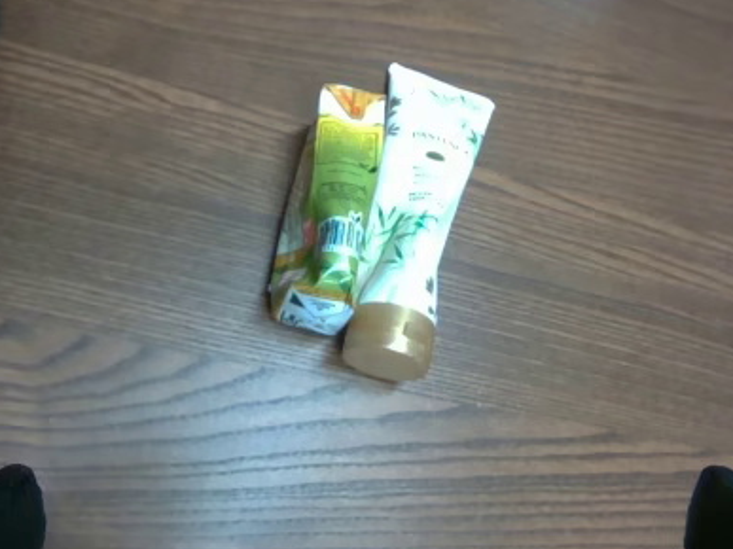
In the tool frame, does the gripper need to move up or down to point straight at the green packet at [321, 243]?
Move down.
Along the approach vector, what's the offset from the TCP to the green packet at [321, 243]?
21.7 centimetres ahead.
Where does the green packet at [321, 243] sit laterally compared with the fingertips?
1.7 centimetres to the left or so.
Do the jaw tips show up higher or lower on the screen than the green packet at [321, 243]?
In the shot, the jaw tips appear lower than the green packet at [321, 243].
